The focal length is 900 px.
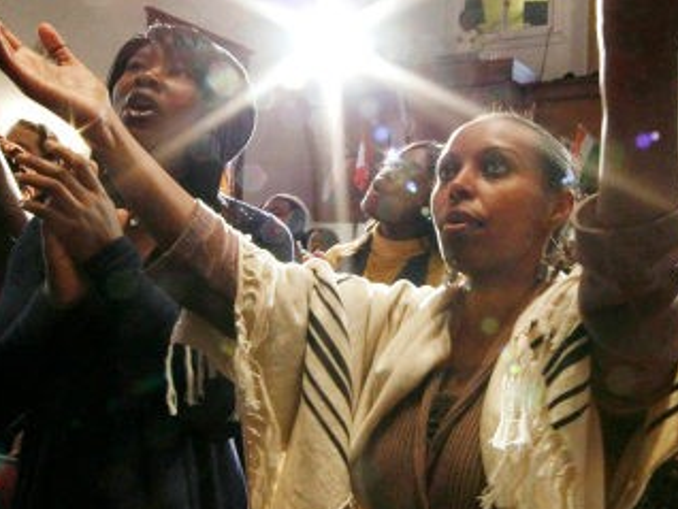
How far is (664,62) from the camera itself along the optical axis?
0.72 meters

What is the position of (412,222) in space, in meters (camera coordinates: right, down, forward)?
(0.20, -0.09, 2.47)

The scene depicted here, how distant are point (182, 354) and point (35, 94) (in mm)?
335

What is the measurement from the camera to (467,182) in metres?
1.01

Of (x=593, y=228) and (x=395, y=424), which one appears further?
(x=395, y=424)

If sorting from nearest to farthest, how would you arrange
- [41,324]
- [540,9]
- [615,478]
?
[615,478] < [41,324] < [540,9]

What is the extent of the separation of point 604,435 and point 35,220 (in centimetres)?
83

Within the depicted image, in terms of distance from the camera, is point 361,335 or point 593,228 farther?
point 361,335

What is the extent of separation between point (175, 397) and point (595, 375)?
463mm

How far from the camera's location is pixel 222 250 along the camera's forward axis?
0.95m

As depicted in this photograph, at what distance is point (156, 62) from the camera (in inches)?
49.9

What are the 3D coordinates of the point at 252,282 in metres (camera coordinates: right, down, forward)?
(-0.09, 0.03, 0.96)

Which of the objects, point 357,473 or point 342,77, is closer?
point 357,473

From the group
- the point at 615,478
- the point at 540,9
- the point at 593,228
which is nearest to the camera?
the point at 593,228

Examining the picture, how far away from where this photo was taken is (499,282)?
103cm

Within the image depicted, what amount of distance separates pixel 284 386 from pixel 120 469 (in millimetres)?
274

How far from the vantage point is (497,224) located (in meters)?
1.00

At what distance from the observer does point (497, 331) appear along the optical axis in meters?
1.02

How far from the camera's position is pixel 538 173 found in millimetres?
1029

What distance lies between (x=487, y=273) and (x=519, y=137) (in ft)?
0.53

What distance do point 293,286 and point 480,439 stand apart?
0.26 metres

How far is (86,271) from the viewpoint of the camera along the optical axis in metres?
1.03

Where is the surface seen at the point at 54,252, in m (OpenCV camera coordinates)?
(-0.34, 0.00, 1.08)
